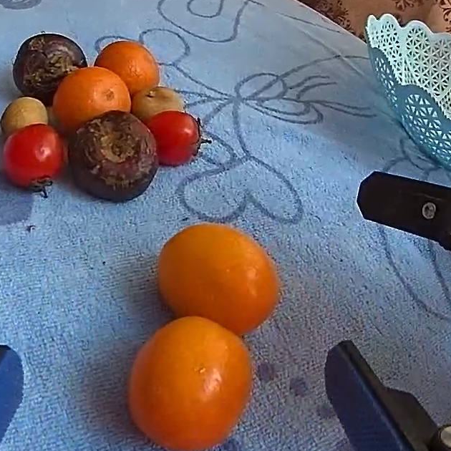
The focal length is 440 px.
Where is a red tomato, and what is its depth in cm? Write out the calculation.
Location: (176, 132)
Edges: (168, 111), (186, 163)
Span in the image = sqrt((186 - 168)^2 + (163 - 111)^2) = 55 px
True span: about 2.7 cm
Depth = focal length * true span / span in the image = 440 * 2.7 / 55 = 21.6 cm
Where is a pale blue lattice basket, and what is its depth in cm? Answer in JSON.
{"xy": [447, 90], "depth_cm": 34.4}
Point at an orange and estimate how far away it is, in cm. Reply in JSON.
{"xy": [187, 394], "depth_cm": 11.1}
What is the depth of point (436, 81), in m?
0.34
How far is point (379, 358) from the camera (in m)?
0.16
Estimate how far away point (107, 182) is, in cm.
18.8
